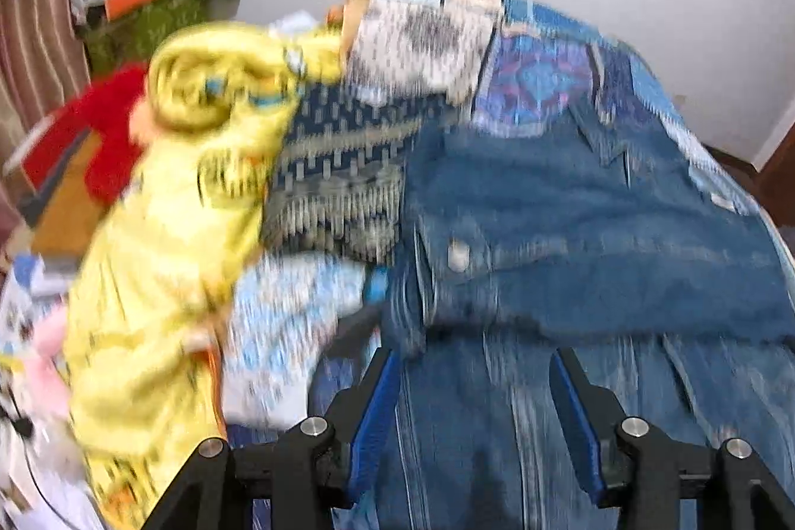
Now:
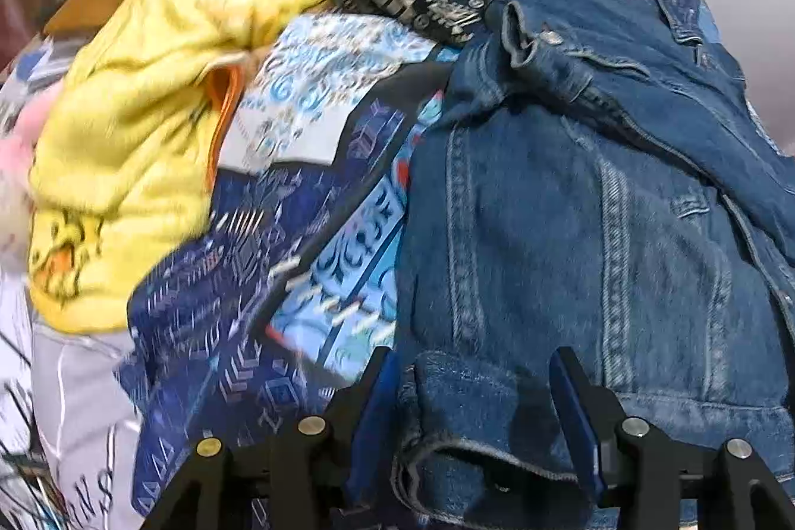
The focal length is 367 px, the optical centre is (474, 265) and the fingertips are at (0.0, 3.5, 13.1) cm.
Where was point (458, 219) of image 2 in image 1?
[409, 459]
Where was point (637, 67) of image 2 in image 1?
[551, 250]
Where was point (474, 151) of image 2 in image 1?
[413, 396]
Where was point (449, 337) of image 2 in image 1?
out of view
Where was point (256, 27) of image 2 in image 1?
[211, 294]
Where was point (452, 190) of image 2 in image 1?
[401, 436]
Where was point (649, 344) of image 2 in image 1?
out of view
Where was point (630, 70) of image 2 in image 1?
[543, 259]
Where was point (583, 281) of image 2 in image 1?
[507, 506]
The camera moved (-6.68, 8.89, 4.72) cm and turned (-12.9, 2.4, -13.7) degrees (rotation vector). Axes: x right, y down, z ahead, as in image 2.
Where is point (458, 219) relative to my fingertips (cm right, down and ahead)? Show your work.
In image 1: (409, 459)
Lens distortion: too large to triangulate
Depth by eye ≈ 18.3 cm
Right of the camera = (x - centre x) × depth / focal length = (458 - 474) × 18.3 / 367 = -0.8 cm
Down from the camera = (y - centre y) × depth / focal length = (219 - 265) × 18.3 / 367 = -2.3 cm
Offset = (right, down, depth) - fingertips = (-0.8, -2.3, 18.3) - (0.0, 3.5, 13.1) = (-0.8, -5.8, 5.2) cm
If I closed now, would that point be between the fingertips? no
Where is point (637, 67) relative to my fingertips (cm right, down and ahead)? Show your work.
In image 1: (551, 250)
Lens distortion: too large to triangulate
Depth by eye ≈ 23.6 cm
Right of the camera ≈ 12.7 cm
Down from the camera ≈ -15.5 cm
Offset = (right, down, depth) - fingertips = (12.7, -15.5, 23.6) - (0.0, 3.5, 13.1) = (12.7, -19.0, 10.5) cm
If I closed now, would that point be between the fingertips? no
